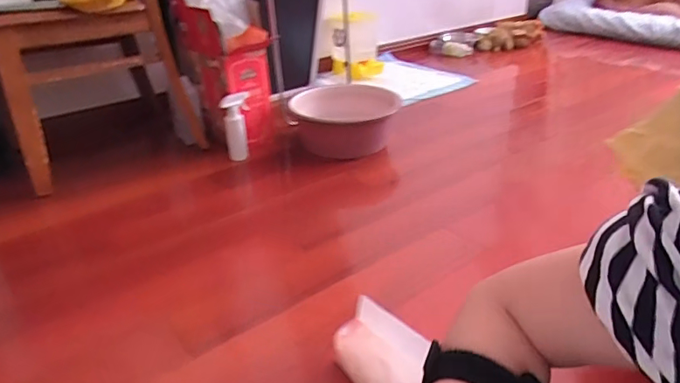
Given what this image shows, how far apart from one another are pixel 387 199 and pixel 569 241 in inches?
18.22

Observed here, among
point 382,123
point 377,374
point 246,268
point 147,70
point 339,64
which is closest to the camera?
point 377,374

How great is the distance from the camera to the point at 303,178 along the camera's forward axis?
1.519 meters

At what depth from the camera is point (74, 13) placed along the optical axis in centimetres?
130.7

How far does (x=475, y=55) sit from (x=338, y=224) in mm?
1807

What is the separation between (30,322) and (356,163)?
0.867 metres

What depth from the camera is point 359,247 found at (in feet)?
3.597

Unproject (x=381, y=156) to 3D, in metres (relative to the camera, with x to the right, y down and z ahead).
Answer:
(0.119, -0.101, 1.437)

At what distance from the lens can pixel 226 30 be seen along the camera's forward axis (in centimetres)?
141.9

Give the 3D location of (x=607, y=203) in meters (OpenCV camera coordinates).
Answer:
(0.693, 0.031, 1.298)

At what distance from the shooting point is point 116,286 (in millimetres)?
1045

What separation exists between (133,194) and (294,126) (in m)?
0.521

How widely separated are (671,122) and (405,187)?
74.1cm

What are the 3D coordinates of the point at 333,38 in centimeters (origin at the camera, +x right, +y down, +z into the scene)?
(-2.9, -68.3, 224.5)

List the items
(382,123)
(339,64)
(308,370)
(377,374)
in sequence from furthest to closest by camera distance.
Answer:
(339,64)
(382,123)
(308,370)
(377,374)

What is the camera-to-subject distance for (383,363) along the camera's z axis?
688 millimetres

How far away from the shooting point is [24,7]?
120.4 centimetres

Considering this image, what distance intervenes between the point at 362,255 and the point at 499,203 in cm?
38.2

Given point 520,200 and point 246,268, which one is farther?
point 520,200

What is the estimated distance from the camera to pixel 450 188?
4.103 ft

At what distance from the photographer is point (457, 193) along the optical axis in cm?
123.4

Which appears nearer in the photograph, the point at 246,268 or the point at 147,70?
the point at 246,268

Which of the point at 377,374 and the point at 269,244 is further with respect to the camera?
the point at 269,244
